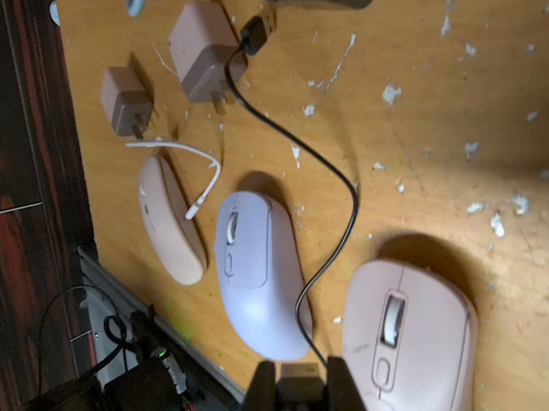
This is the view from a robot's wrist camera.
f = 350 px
Q: In this picture, the flat pink mouse seen at (170, 225) is left of the gripper or right?
A: left
Q: In this picture, the pink wireless mouse seen at (410, 373) is left of the gripper or right?
A: right
Q: Lateral shift needed to align the end effector with the black USB plug seen at (297, 389), in meters? Use signs: + is left.
A: 0.004
